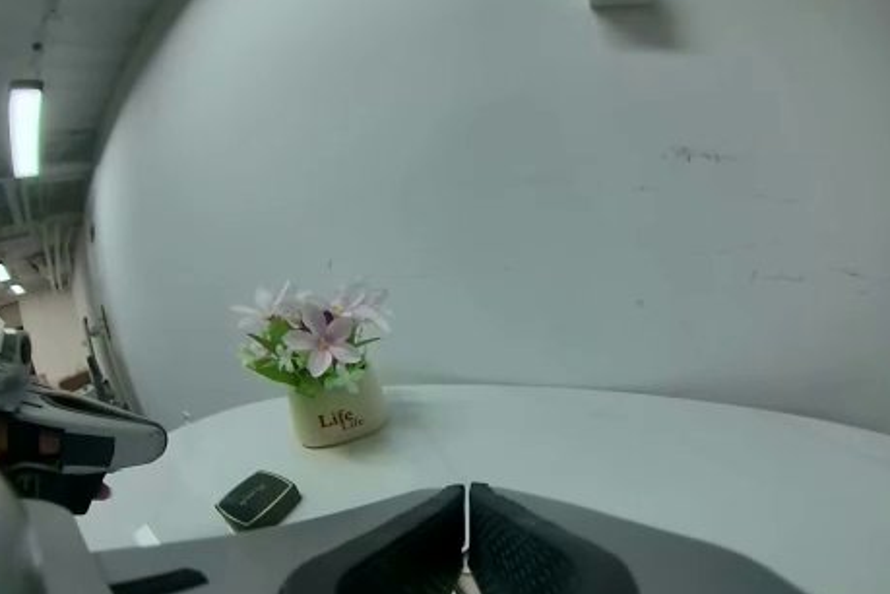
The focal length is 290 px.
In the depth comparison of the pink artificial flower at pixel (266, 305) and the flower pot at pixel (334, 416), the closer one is the pink artificial flower.
